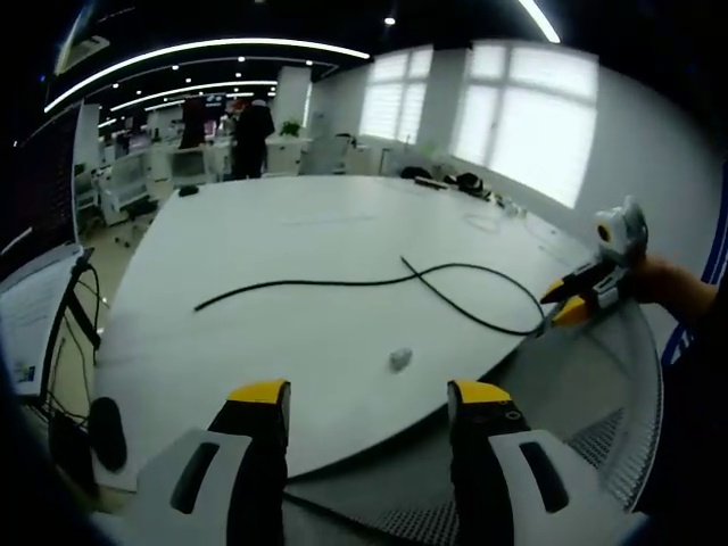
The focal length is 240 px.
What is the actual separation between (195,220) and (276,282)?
1.448 feet

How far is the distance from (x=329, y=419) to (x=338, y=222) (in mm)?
558

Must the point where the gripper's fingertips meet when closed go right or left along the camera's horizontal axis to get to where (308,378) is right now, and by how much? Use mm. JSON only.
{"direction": "left", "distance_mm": 79}

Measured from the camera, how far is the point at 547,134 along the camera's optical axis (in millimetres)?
1575

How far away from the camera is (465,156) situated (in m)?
2.446

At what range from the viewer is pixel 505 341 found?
382 millimetres

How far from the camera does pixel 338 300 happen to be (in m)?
0.413

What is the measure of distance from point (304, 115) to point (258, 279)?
18.715ft

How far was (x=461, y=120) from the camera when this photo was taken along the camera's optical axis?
92.31 inches

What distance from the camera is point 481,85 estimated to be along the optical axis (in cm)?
196.0

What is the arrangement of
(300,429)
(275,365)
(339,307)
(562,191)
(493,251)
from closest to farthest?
1. (300,429)
2. (275,365)
3. (339,307)
4. (493,251)
5. (562,191)

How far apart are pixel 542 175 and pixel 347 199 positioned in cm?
211.4

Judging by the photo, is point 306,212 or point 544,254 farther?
point 544,254

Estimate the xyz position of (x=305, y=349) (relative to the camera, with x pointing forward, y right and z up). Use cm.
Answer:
(31.6, -8.7, -10.6)

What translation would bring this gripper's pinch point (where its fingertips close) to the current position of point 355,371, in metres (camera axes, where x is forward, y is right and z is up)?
(0.185, -0.020, -0.071)

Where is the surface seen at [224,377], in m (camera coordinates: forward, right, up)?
(0.248, -0.184, -0.133)

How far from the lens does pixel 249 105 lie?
189.3 cm

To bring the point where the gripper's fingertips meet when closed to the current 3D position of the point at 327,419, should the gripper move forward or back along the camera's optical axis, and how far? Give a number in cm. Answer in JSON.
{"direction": "forward", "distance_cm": 12.2}

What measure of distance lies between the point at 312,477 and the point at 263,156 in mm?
3108

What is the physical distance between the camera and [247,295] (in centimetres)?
38.2

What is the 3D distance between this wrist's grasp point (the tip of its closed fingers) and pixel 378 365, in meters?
0.210

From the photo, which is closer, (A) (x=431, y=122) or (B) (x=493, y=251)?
(B) (x=493, y=251)

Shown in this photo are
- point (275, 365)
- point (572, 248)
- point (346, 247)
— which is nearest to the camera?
point (275, 365)

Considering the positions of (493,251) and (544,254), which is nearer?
(493,251)

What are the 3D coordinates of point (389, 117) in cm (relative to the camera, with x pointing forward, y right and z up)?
(328.4, 34.9, 252.7)

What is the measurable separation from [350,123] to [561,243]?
4330mm

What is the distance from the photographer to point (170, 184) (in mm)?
1650
